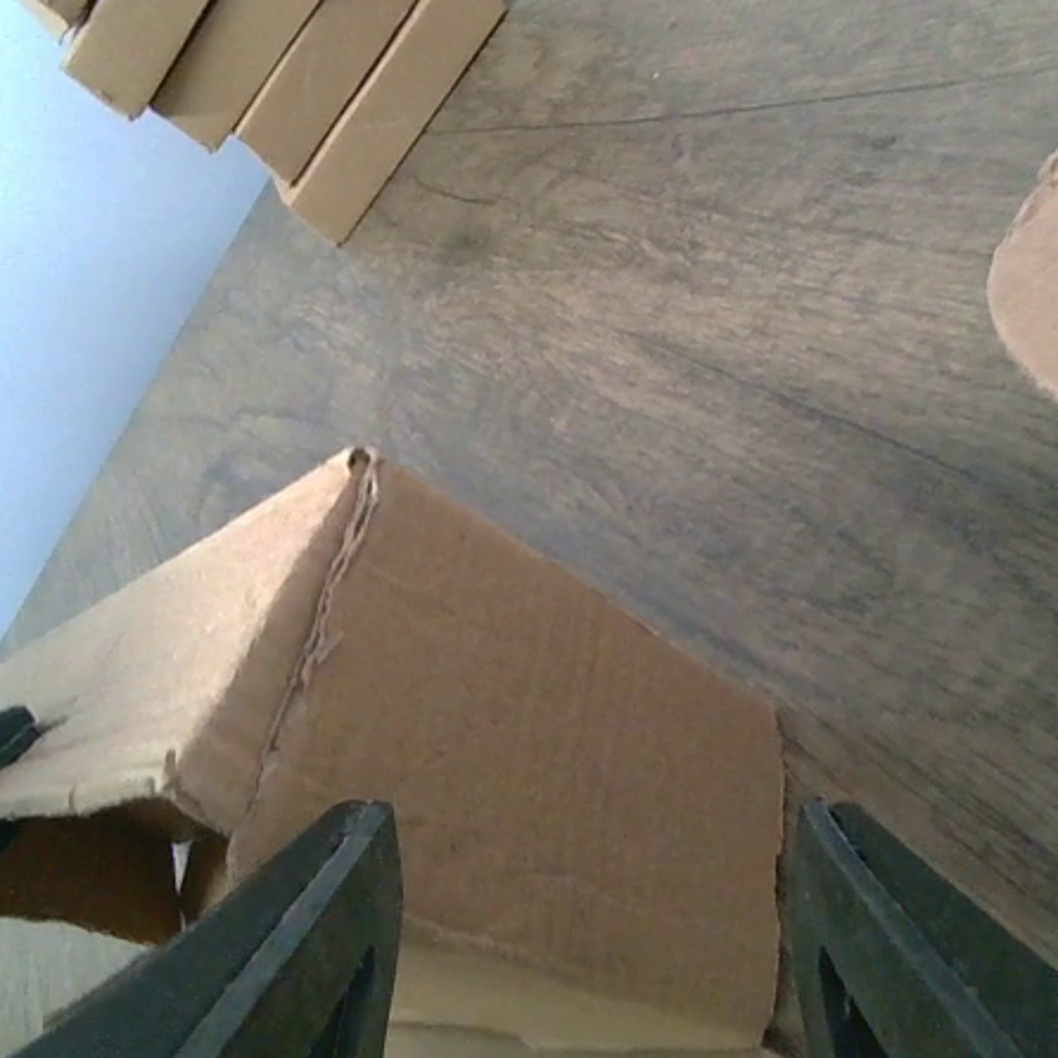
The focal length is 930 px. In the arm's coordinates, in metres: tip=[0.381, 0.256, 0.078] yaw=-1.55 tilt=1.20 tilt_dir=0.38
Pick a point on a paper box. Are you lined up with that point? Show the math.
Paper box: at (259, 13)
Going straight down, the gripper lands at: (894, 952)
Error right in the picture ≈ -0.160 m
Error up in the picture ≈ 0.360 m
Picture right, in the arm's axes = (cos(yaw), sin(yaw)) = (cos(-1.55), sin(-1.55)) = (0.021, -1.000)
Picture up, in the arm's axes = (-sin(yaw), cos(yaw)) = (1.000, 0.021)
Move = error right × picture right + error up × picture up = -0.160 × (0.021, -1.000) + 0.360 × (1.000, 0.021) = (0.357, 0.168) m
Goal = tip + move = (0.381, 0.256) + (0.357, 0.168) = (0.738, 0.424) m
Length of the move = √(0.357² + 0.168²) = 0.395 m
Lined up (within 0.02 m)? 0.395 ≥ 0.02, so no
